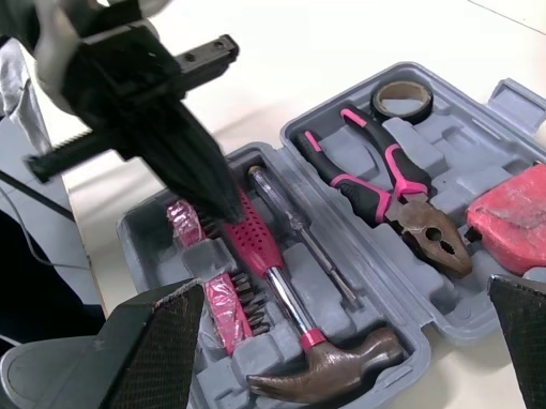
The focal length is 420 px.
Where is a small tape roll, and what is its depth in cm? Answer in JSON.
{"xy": [406, 101], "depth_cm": 30.6}
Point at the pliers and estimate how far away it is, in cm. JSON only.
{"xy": [424, 227], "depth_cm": 23.3}
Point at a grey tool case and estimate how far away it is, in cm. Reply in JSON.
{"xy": [472, 145], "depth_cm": 26.9}
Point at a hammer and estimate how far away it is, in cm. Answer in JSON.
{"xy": [336, 369], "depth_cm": 19.8}
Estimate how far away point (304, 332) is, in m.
0.215
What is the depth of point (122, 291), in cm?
27.2
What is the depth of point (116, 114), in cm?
19.9
